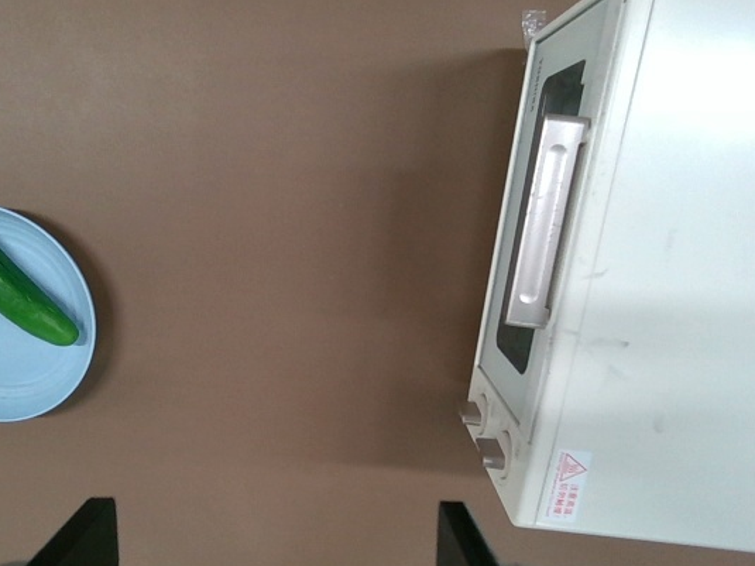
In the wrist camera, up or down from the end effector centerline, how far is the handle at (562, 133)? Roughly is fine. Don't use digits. fourteen centimetres up
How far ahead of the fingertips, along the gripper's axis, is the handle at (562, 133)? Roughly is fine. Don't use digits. nineteen centimetres
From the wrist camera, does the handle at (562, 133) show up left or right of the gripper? right
